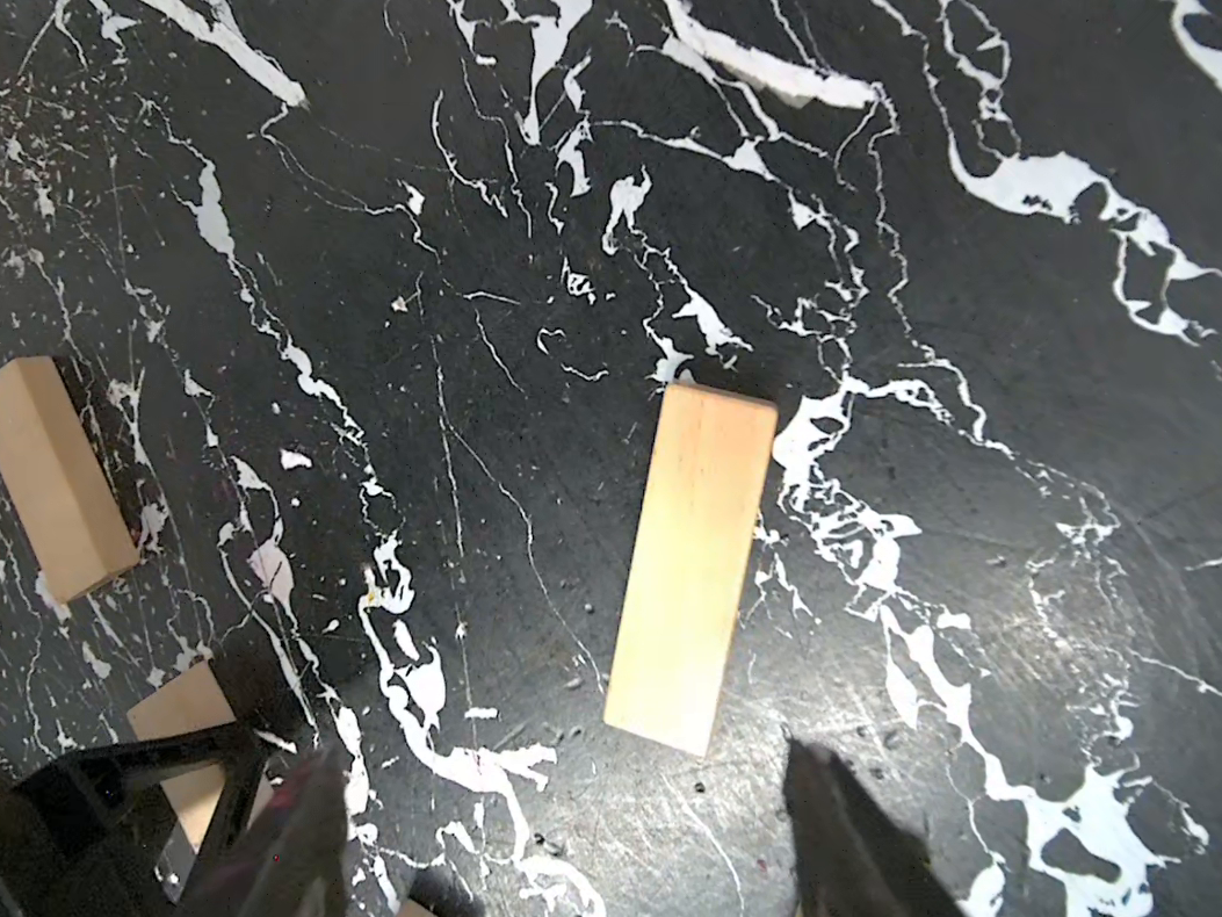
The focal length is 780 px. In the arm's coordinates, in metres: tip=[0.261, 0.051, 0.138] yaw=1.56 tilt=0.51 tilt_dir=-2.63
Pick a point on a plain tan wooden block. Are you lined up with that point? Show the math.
Plain tan wooden block: at (711, 438)
Where the gripper would land: (694, 539)
Gap right in the image ≈ 0.005 m
Gap up in the image ≈ 0.025 m
Image right, in the arm's axes = (cos(yaw), sin(yaw)) = (cos(1.56), sin(1.56)) = (0.011, 1.000)
Image up, in the arm's axes = (-sin(yaw), cos(yaw)) = (-1.000, 0.011)
Move = gap right * image right + gap up * image up = 0.005 * (0.011, 1.000) + 0.025 * (-1.000, 0.011) = (-0.025, 0.005) m
New position = tip + move = (0.261, 0.051) + (-0.025, 0.005) = (0.236, 0.056) m
Length of the move = sqrt((-0.025)^2 + 0.005^2) = 0.025 m
Lined up (within 0.02 m)? 0.025 >= 0.02, so no
